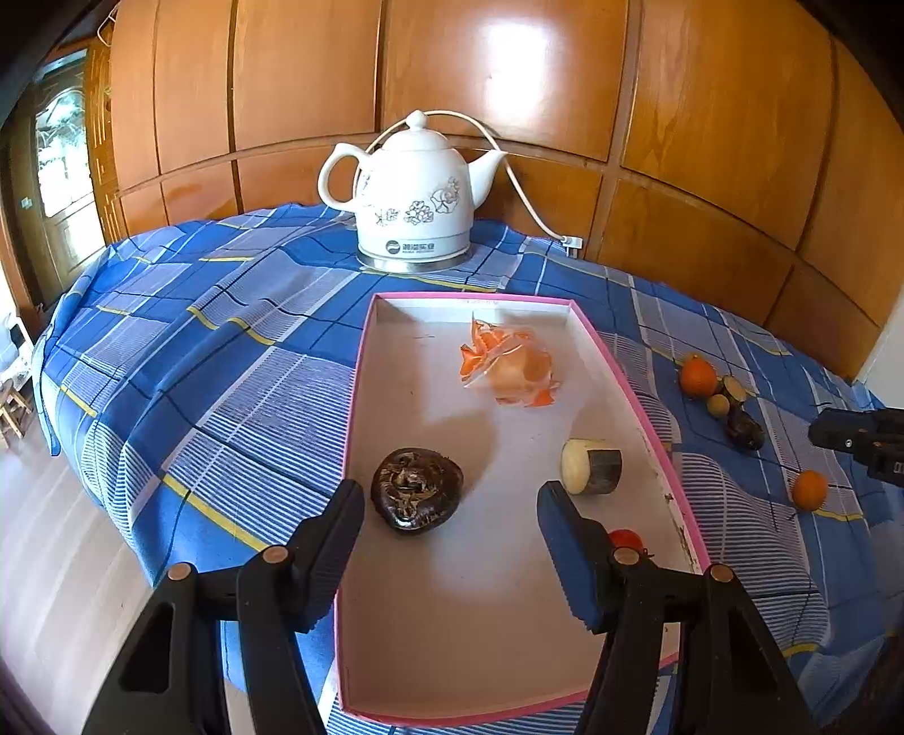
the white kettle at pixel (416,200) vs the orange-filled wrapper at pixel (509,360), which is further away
The white kettle is the farther one.
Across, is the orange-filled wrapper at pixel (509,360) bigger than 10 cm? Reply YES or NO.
NO
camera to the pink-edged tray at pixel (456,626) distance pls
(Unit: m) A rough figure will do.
Around 0.14 m.
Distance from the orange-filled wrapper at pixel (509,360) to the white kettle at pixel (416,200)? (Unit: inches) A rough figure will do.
Straight line: 9 in.
